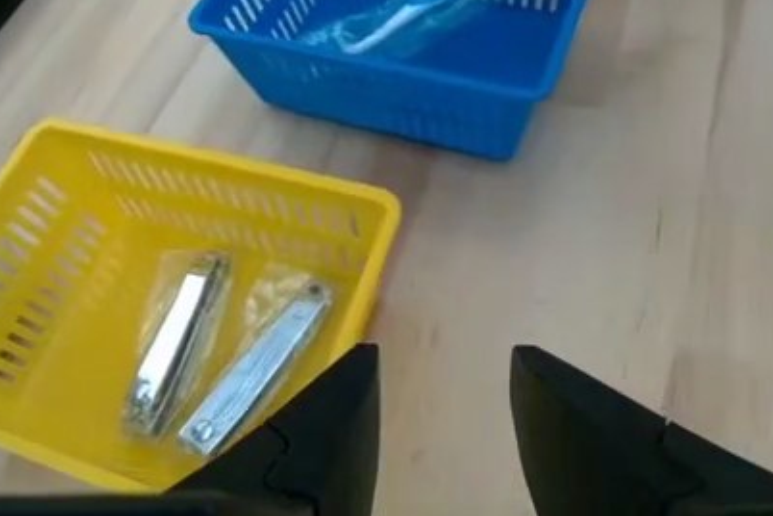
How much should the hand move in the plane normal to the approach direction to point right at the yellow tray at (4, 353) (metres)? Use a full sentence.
The sideways and vertical offset from the gripper's axis to the yellow tray at (4, 353) is 0.161 meters left and 0.057 meters down.
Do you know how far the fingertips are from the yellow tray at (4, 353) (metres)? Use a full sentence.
From the end effector fingertips to the yellow tray it is 0.208 meters.
